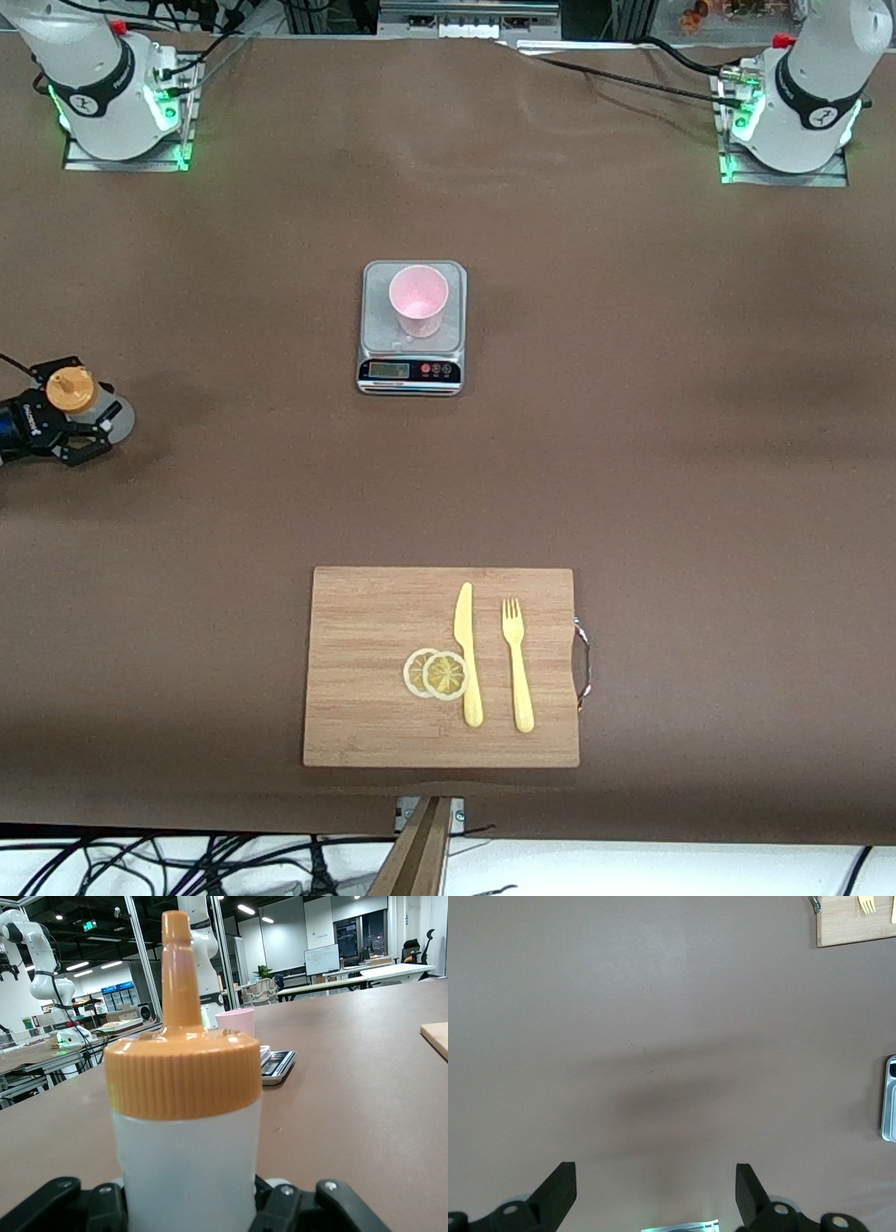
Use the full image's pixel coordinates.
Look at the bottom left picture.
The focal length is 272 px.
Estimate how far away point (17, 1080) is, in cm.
129.6
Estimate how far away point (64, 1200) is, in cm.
9.5
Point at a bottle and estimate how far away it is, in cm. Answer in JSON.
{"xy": [183, 1128], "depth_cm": 7.7}
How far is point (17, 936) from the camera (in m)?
1.474
